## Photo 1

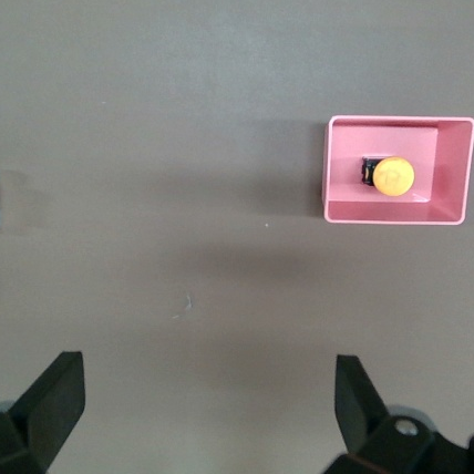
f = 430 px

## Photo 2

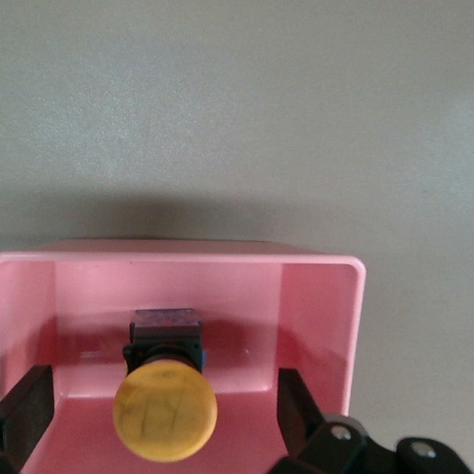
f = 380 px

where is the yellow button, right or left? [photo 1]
right
